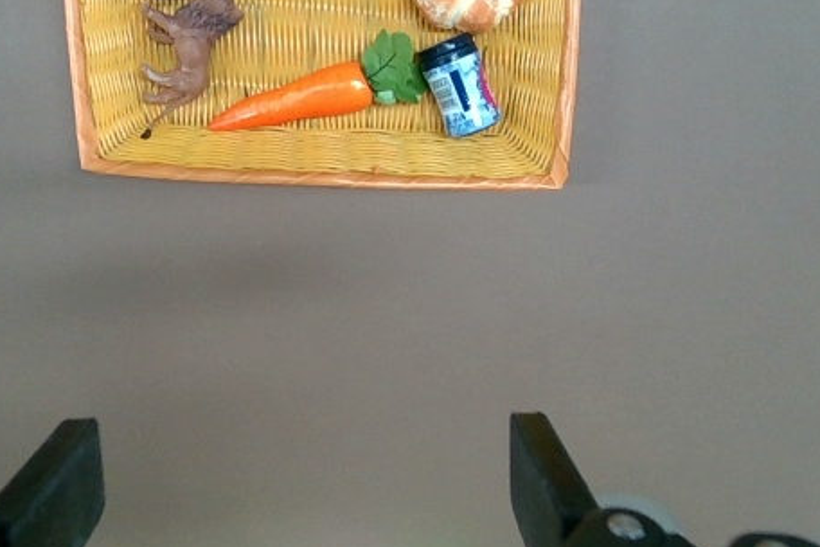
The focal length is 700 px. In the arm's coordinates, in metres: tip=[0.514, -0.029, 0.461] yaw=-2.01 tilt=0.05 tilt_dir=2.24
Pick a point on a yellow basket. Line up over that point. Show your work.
Yellow basket: pixel (315, 159)
Where the gripper would land: (348, 162)
Offset right in the image ~ -0.028 m
Offset up in the image ~ 0.002 m
Image right, in the arm's axes = (cos(yaw), sin(yaw)) = (cos(-2.01), sin(-2.01)) = (-0.425, -0.905)
Image up, in the arm's axes = (-sin(yaw), cos(yaw)) = (0.905, -0.425)
Move = offset right * image right + offset up * image up = -0.028 * (-0.425, -0.905) + 0.002 * (0.905, -0.425) = (0.014, 0.024) m
Target = tip + move = (0.514, -0.029) + (0.014, 0.024) = (0.528, -0.005) m
Length of the move = sqrt(0.014**2 + 0.024**2) = 0.028 m
Lined up before moving (within 0.02 m)? 0.028 >= 0.02, so no
